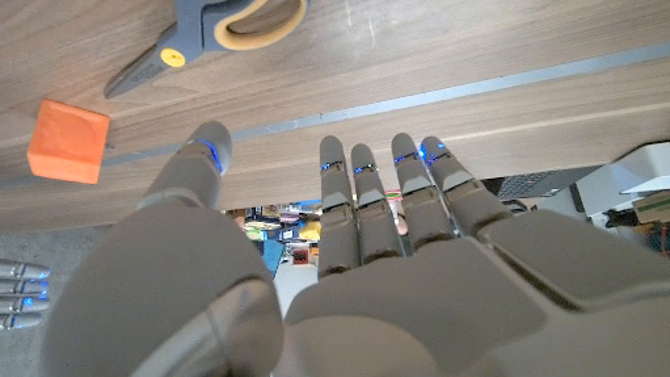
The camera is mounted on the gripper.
Nearer to camera: the point at (237, 135), or the point at (627, 21)? Answer: the point at (627, 21)
Nearer to camera: the point at (627, 126), or the point at (300, 13)? Answer: the point at (300, 13)
Nearer to camera: the point at (87, 221), or the point at (287, 37)? Answer: the point at (287, 37)
